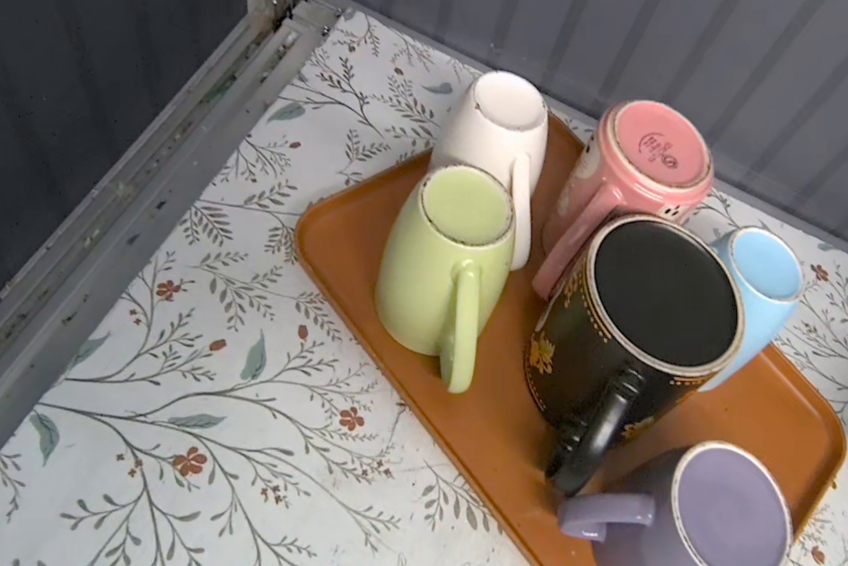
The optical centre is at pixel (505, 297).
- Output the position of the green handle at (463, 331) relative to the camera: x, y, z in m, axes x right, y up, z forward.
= -0.026, -0.015, 0.349
